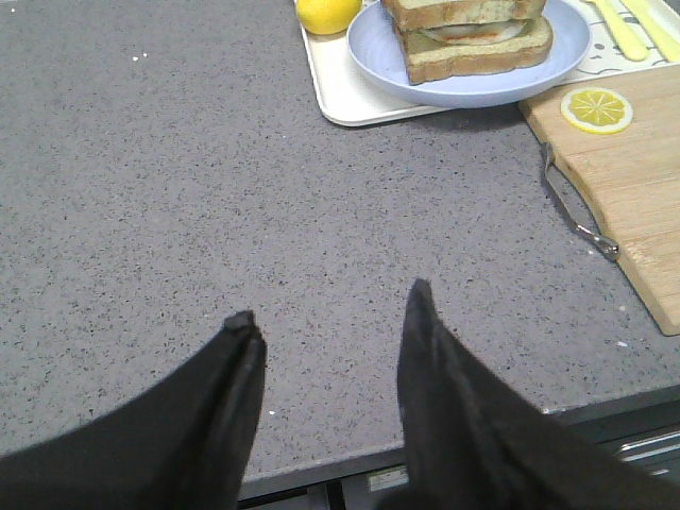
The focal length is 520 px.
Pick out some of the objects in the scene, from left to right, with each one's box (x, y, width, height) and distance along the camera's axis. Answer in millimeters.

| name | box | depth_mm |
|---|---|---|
| white cutting board | [301, 0, 379, 126] | 505 |
| blue plate | [347, 0, 244, 108] | 523 |
| sandwich | [381, 0, 171, 85] | 488 |
| wooden cutting board | [520, 65, 160, 271] | 396 |
| metal utensil handle | [542, 142, 77, 119] | 367 |
| lemon slice | [561, 87, 72, 47] | 443 |
| yellow-green utensil | [584, 0, 64, 61] | 511 |

